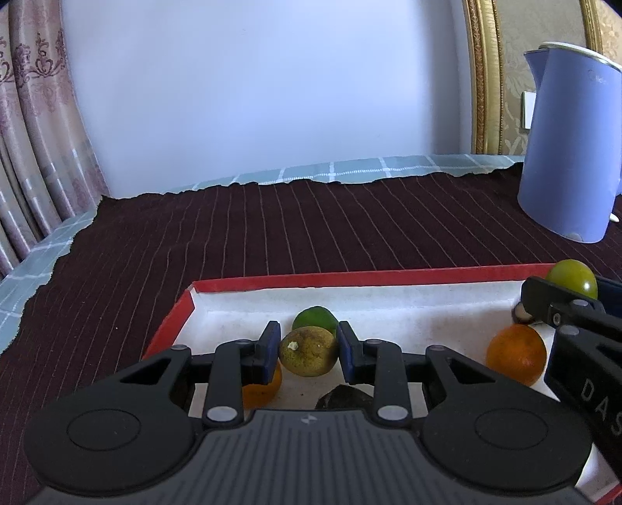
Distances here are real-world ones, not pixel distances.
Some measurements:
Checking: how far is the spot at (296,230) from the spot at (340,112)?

46.9 cm

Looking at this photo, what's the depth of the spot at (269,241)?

31.7 cm

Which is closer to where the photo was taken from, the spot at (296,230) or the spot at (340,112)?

the spot at (296,230)

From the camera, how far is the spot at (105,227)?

44.3 cm

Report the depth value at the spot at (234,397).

6.6 cm

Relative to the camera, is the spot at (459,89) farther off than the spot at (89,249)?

yes

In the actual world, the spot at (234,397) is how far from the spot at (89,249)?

47.5 cm

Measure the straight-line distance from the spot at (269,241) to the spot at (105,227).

36.0 cm

